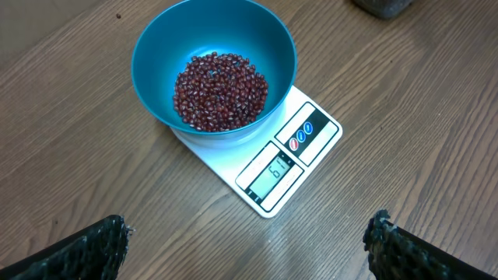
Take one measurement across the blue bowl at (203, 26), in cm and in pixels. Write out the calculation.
Real size ≈ 16.5 cm
Edge pixels: (131, 67), (296, 67)
Size in pixels = 296 − 131 = 165 px
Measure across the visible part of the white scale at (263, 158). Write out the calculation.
Real size ≈ 14.9 cm
Edge pixels: (220, 176), (297, 89)
Size in pixels = √((297 − 220)² + (176 − 89)²) = 116 px
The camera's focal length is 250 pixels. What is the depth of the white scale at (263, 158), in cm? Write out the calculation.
Distance = focal length × real size / size in pixels = 250 × 14.9 / 116 = 32.1 cm
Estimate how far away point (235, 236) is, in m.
0.295
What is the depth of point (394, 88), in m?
0.358
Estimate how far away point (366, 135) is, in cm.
33.5
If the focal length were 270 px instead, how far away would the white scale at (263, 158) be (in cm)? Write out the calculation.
Distance = focal length × real size / size in pixels = 270 × 14.9 / 116 = 34.7 cm
